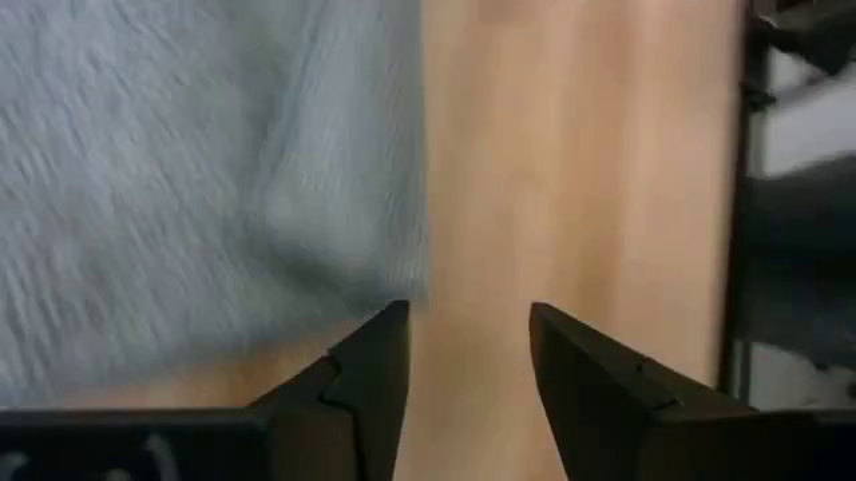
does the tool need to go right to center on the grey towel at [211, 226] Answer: Nope
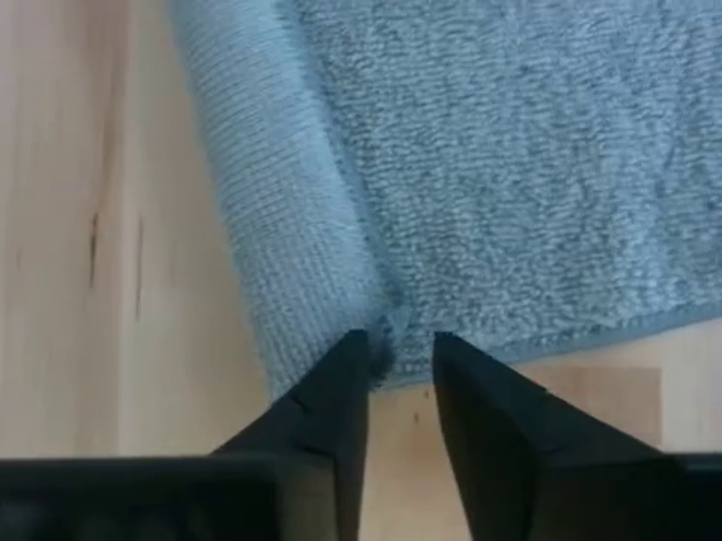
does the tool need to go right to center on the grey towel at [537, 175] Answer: Yep
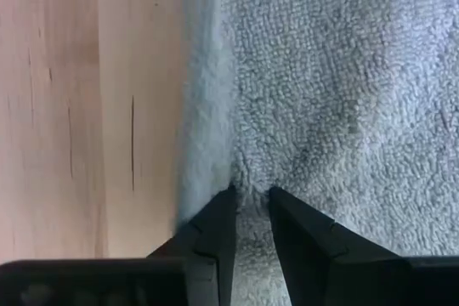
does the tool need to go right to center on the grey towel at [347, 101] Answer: Yep
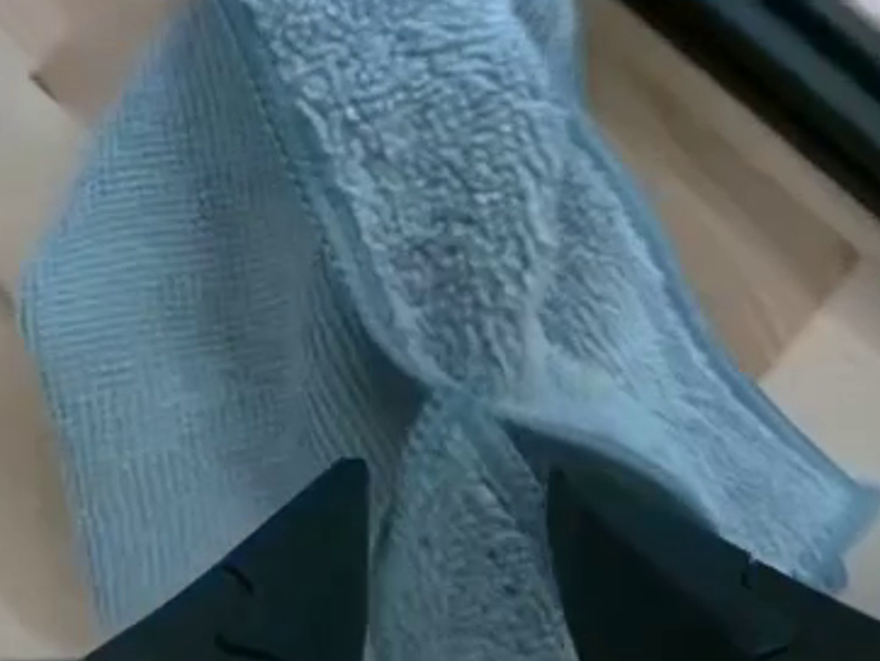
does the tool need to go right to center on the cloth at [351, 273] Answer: Nope
